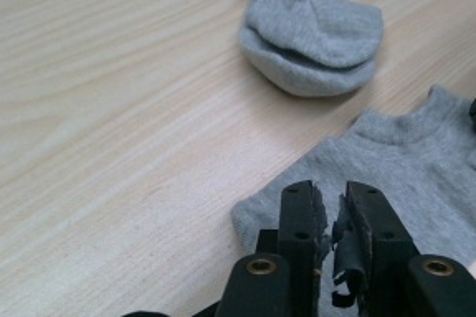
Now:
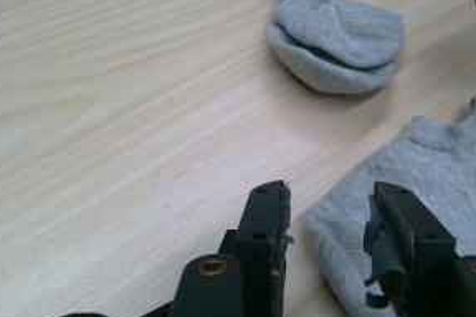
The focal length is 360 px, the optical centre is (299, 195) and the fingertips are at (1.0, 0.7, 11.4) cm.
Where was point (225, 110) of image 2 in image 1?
[197, 121]
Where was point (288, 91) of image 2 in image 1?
[264, 97]
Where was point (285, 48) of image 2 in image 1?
[255, 54]
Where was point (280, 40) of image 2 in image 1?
[251, 45]
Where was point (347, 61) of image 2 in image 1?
[324, 62]
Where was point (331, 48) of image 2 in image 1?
[306, 50]
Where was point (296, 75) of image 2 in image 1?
[271, 80]
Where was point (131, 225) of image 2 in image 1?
[100, 251]
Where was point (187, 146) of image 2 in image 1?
[159, 162]
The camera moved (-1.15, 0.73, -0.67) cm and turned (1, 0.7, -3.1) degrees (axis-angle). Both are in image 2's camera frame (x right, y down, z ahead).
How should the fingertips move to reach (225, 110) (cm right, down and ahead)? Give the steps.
Same point in image 1: (197, 121)
Lens distortion: small
Without the rotation = (197, 121) rotated by (-1, -0.7, 3.1) degrees = (197, 122)
Disparity in x = 197 - 225 = -28 px
Pixels from centre = 197 - 299 = -102 px
Depth = (focal length * move right - pixels from centre * move ahead) / disparity = (360 * (-1.15) - (-102) * (-0.67)) / (-28) = (-414 - 68.34) / (-28) = -482.34 / (-28) = 17.2 cm
Right of the camera = (x - centre x) * depth / focal length = (225 - 299) * 17.2 / 360 = -3.5 cm
Down from the camera = (y - centre y) * depth / focal length = (110 - 195) * 17.2 / 360 = -4.1 cm
From the fingertips = (right, down, depth) - fingertips = (-3.5, -4.1, 17.2) - (1.0, 0.7, 11.4) = (-4.5, -4.8, 5.8) cm
Between the fingers? no
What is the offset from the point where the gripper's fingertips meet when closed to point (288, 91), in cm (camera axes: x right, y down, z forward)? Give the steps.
Same point in image 1: (264, 97)
Lens distortion: small
Without the rotation = (264, 97) rotated by (-1, -0.7, 3.1) degrees = (265, 102)
Disparity in x = 265 - 288 = -23 px
Pixels from centre = 265 - 299 = -34 px
Depth = (focal length * move right - pixels from centre * move ahead) / disparity = (360 * (-1.15) - (-34) * (-0.67)) / (-23) = (-414 - 22.78) / (-23) = -436.78 / (-23) = 19.0 cm
Right of the camera = (x - centre x) * depth / focal length = (288 - 299) * 19.0 / 360 = -0.6 cm
Down from the camera = (y - centre y) * depth / focal length = (91 - 195) * 19.0 / 360 = -5.5 cm
From the fingertips = (right, down, depth) - fingertips = (-0.6, -5.5, 19.0) - (1.0, 0.7, 11.4) = (-1.6, -6.2, 7.6) cm
Between the fingers? no
